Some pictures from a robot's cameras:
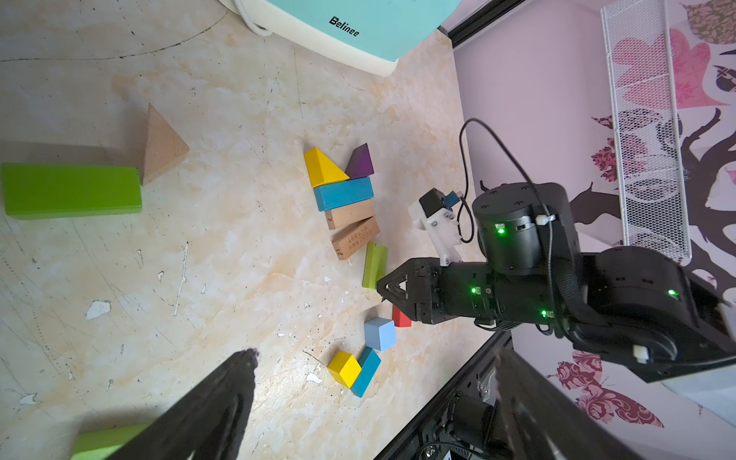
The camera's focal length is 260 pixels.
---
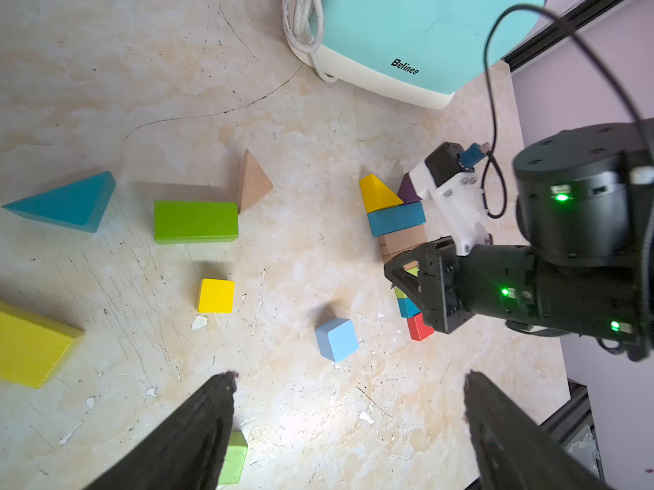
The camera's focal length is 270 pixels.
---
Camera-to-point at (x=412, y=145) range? Its depth is about 407 mm.
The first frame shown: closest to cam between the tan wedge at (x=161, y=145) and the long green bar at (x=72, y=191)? Pretty sure it's the long green bar.
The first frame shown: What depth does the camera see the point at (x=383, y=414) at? Its depth is about 363 mm.
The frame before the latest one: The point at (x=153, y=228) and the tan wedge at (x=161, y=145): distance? I'd say 65 mm.
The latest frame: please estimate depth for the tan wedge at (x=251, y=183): Estimated at 252 mm.
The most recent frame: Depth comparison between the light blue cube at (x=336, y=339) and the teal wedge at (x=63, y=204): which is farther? The light blue cube is further away.
